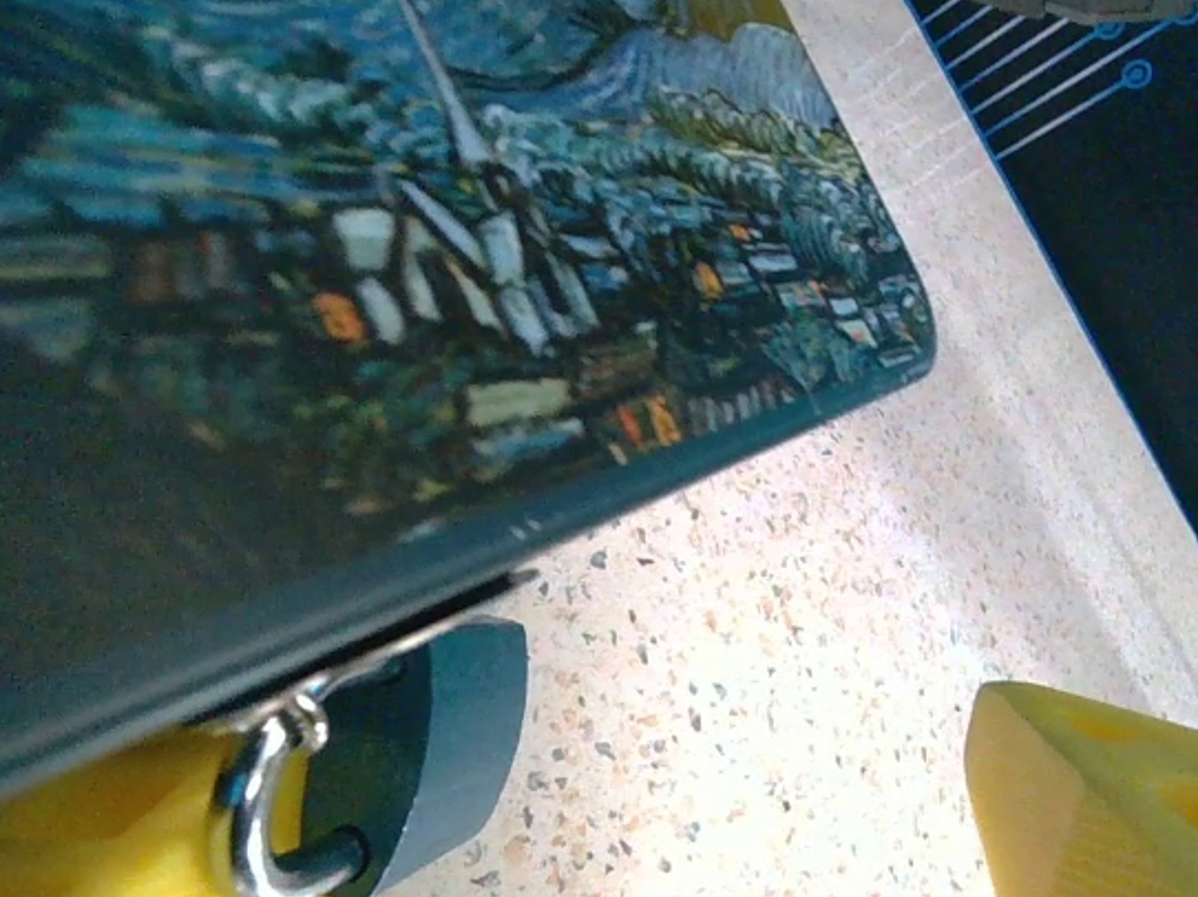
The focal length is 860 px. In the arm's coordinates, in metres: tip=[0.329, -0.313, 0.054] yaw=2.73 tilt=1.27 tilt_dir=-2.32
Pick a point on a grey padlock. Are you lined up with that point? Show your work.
Grey padlock: at (407, 776)
Where the gripper would land, going straight down: (448, 790)
Error right in the image ≈ -0.022 m
Error up in the image ≈ -0.007 m
Image right, in the arm's axes = (cos(yaw), sin(yaw)) = (cos(2.73), sin(2.73)) = (-0.916, 0.400)
Image up, in the arm's axes = (-sin(yaw), cos(yaw)) = (-0.400, -0.916)
Move = error right · image right + error up · image up = -0.022 · (-0.916, 0.400) + (-0.007) · (-0.400, -0.916) = (0.023, -0.002) m
New position = tip + move = (0.329, -0.313) + (0.023, -0.002) = (0.352, -0.315) m
Distance to move = √(0.023² + (-0.002)²) = 0.023 m
Lined up (within 0.02 m)? 0.023 ≥ 0.02, so no
